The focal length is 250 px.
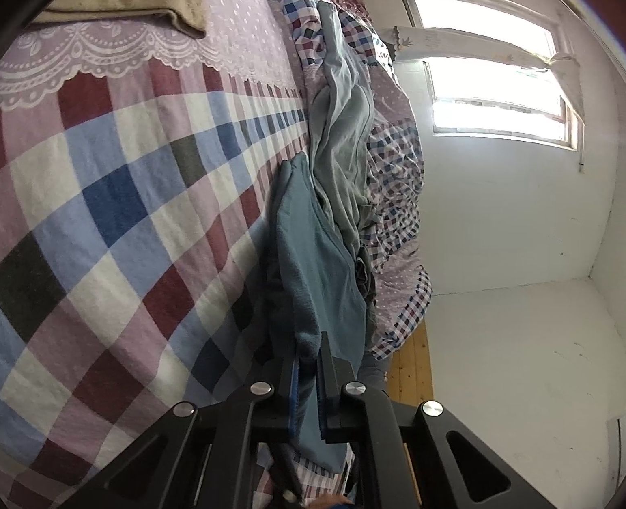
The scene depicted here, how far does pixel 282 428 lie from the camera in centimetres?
6.5

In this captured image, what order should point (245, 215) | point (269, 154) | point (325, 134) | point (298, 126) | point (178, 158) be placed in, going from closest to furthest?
point (178, 158) < point (245, 215) < point (269, 154) < point (298, 126) < point (325, 134)

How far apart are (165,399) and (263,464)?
127 millimetres

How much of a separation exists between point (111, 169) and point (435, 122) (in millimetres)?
1501

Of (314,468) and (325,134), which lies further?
(325,134)

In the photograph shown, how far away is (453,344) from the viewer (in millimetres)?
1360

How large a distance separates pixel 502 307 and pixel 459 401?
0.83m

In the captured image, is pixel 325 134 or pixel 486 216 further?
pixel 486 216

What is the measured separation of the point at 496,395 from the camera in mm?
981

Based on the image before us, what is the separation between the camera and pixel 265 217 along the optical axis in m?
0.21

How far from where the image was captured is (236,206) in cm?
15.6

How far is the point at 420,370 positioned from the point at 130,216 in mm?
1508

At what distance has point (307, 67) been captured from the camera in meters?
0.41

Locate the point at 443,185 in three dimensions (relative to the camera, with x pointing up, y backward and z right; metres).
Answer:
(0.410, -1.265, 0.748)

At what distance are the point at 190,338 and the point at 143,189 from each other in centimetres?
7.3

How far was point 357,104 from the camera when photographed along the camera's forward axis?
54.6 centimetres

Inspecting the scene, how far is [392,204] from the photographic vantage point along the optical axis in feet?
3.02

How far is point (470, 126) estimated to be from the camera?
109.9cm

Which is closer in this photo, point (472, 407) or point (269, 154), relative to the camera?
point (269, 154)

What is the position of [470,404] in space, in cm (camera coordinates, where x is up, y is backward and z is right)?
(-81.1, -100.7, 89.7)

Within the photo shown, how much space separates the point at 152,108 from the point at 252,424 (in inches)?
5.28

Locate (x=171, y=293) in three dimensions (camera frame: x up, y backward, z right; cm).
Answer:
(-1.6, -9.8, -6.3)

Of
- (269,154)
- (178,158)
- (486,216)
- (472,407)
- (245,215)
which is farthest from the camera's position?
(486,216)
